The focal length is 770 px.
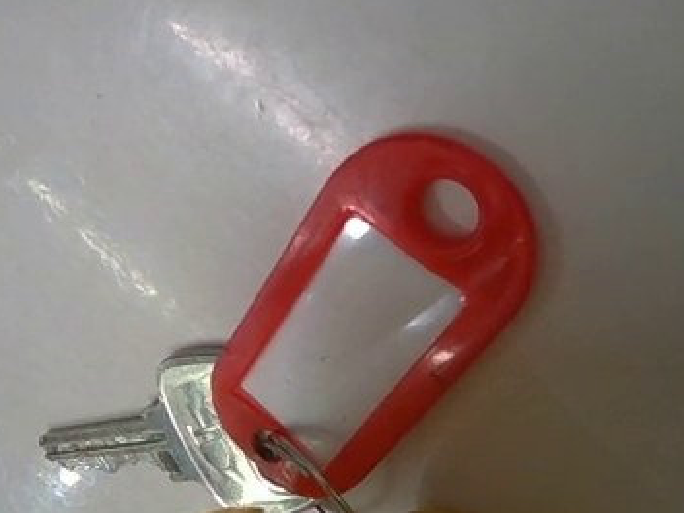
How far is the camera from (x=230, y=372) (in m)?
0.09

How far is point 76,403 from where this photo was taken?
11.4 cm

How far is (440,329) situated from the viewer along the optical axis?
0.254 feet

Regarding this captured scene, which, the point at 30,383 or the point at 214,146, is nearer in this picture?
the point at 214,146

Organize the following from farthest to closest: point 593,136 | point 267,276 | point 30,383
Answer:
point 30,383
point 267,276
point 593,136

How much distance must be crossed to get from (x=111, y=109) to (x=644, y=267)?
5.8cm

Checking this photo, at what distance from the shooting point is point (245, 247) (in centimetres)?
8.6

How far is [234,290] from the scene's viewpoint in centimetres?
8.9

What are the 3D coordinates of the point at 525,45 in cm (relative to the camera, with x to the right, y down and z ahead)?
(1.5, -1.7, 6.3)

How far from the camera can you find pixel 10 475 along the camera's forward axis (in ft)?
0.44

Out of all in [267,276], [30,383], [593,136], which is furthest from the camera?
[30,383]

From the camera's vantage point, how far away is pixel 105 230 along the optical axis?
95 millimetres

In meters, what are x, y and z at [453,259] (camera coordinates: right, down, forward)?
(0.010, 0.000, 0.072)

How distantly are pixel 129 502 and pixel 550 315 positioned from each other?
79mm

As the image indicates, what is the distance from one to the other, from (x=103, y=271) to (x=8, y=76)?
2.6cm

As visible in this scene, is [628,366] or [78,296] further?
[78,296]

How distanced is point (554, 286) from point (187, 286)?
1.74 inches

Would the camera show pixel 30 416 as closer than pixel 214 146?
No

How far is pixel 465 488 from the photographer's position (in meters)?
0.09

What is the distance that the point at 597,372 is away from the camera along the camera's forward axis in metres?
0.07

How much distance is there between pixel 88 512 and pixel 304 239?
76 mm

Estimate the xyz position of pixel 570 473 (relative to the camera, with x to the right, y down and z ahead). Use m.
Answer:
(0.024, 0.023, 0.079)
